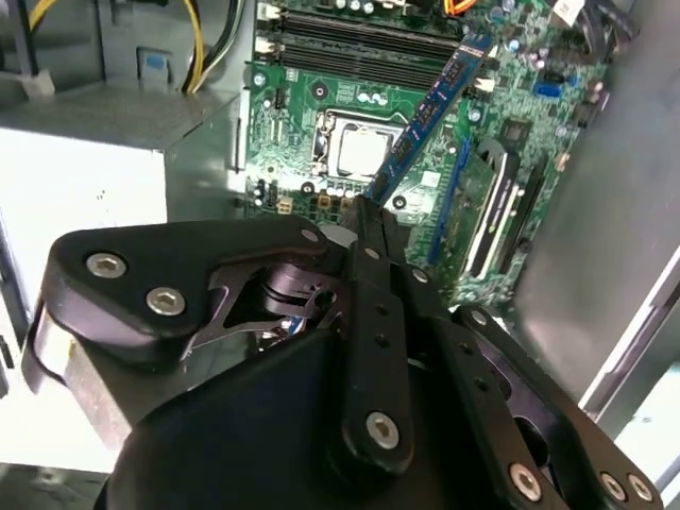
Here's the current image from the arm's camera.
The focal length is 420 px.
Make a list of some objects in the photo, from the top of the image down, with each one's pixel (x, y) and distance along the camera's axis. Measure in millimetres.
yellow cable: [199, 50], 263 mm
green expansion card: [335, 83], 297 mm

